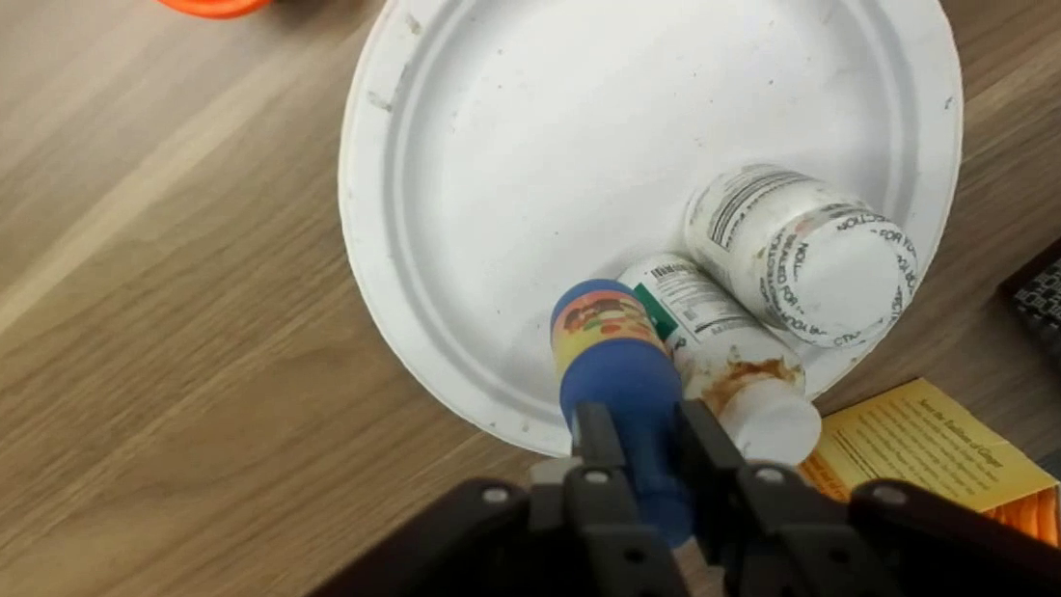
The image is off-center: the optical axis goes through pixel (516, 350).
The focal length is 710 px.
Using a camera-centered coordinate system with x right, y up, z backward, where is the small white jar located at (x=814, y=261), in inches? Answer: (3.2, 0.9, -7.5)
